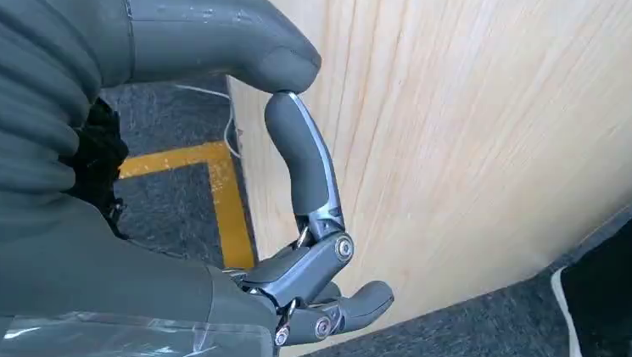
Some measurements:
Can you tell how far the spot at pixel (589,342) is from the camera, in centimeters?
66.6
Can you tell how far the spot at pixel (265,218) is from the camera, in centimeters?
28.0
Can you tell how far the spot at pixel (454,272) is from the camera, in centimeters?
56.3
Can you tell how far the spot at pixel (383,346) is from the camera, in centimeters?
69.1
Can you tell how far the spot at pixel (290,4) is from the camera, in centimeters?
15.6
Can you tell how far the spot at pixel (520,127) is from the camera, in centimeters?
29.0
